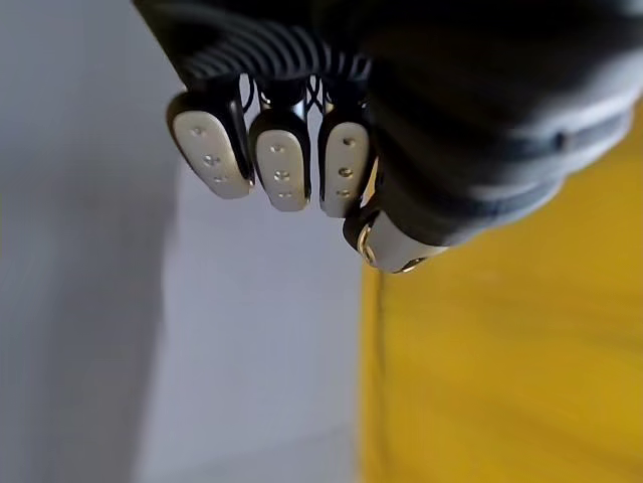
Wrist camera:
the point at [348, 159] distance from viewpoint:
3.8 in
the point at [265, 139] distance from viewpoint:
3.5 in
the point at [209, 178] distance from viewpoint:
4.4 in
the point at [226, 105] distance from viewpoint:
3.4 in
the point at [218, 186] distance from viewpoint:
5.0 in
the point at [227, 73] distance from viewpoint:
3.2 in
